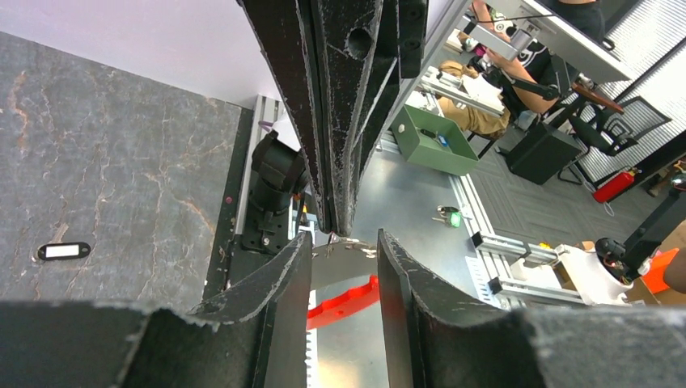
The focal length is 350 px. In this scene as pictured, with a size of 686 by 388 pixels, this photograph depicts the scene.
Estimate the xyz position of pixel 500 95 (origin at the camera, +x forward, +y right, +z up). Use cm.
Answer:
(141.2, 61.6, 40.3)

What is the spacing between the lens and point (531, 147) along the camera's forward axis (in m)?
2.971

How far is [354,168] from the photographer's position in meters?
0.150

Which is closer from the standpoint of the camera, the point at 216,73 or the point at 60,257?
the point at 60,257

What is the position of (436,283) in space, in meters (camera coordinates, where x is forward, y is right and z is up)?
(0.092, 0.023, -0.023)

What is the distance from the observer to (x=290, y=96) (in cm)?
12.4

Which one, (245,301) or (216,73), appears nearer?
(245,301)

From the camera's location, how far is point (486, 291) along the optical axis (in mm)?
694

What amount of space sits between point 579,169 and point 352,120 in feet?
15.176

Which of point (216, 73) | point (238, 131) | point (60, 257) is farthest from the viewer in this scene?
point (216, 73)

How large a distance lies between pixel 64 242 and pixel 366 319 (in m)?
0.410

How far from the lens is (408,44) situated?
148 mm

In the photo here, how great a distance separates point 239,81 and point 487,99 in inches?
39.29

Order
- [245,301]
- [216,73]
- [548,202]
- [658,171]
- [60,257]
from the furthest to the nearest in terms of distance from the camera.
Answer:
[658,171], [548,202], [216,73], [60,257], [245,301]

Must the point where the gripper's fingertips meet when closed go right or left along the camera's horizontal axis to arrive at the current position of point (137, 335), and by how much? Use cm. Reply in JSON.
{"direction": "left", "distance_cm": 1.7}

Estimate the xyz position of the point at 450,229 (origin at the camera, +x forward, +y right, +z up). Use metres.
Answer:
(0.770, 0.224, -0.078)

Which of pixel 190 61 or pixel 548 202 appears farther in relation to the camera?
pixel 548 202

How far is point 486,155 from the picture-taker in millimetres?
3078

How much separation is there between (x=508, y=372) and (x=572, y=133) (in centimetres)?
407.2

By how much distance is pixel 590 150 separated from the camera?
12.692ft

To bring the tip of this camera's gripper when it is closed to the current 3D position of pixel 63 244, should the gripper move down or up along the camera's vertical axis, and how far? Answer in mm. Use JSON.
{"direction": "down", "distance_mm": 41}

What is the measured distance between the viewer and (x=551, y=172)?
3.100 metres

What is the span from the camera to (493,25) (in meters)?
0.837

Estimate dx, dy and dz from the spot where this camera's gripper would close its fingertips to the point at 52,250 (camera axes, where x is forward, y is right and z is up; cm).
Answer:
(25.5, -34.4, -4.7)

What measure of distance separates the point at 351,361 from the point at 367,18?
0.469 m

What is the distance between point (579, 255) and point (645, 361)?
0.965 m

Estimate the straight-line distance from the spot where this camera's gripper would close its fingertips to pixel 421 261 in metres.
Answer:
0.549
